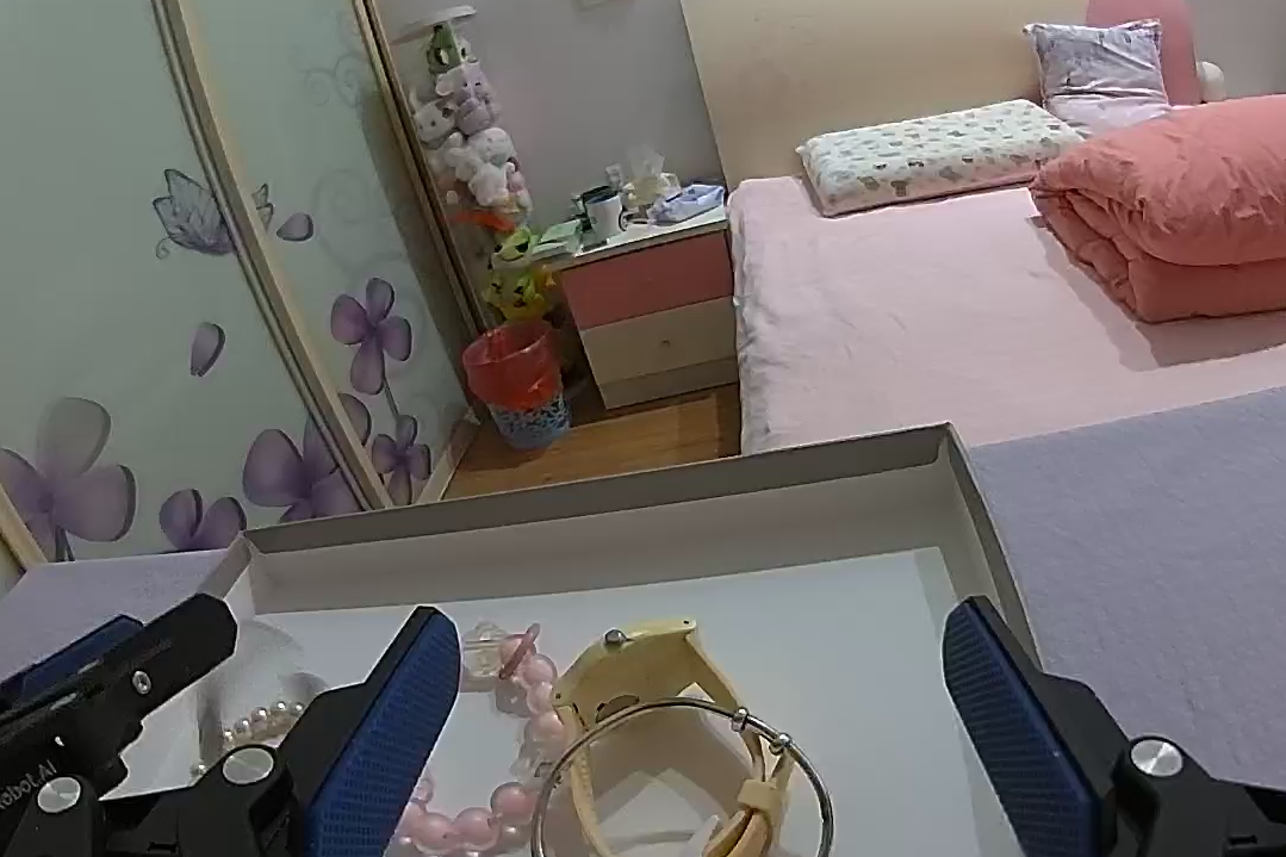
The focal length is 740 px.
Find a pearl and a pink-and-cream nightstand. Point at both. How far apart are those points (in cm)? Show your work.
Pearl: at (476, 828), depth ≈ 17.9 cm
Pink-and-cream nightstand: at (647, 296), depth ≈ 185.5 cm
Gap in the image plane ≈ 42.8 cm
Depth gap = 185.5 - 17.9 = 167.6 cm
Distance = sqrt(gap in the image plane^2 + depth gap^2) = sqrt(42.8^2 + 167.6^2) = 173.0 cm
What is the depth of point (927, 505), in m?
0.249
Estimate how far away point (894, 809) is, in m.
0.164
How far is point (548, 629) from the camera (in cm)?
25.5
